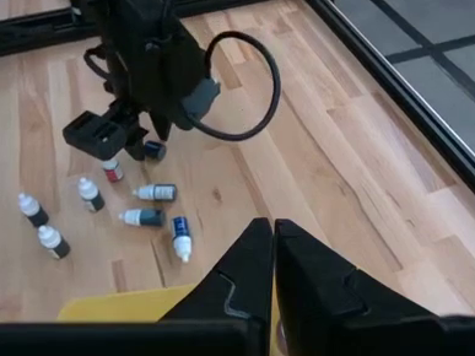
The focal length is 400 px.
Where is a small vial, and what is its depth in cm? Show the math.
Pixel: (160, 192)
Opposite edges: (133, 192), (176, 192)
Size in the image = 176 - 133 = 43 px
True size ~ 4.9 cm
Depth = focal length * true size / size in the image = 400 * 4.9 / 43 = 45.6 cm
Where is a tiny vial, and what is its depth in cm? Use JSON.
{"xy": [88, 190], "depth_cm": 42.3}
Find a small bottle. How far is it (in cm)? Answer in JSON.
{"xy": [50, 239], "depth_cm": 38.9}
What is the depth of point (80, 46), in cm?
63.9
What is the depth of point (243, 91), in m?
0.57
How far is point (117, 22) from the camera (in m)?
0.30
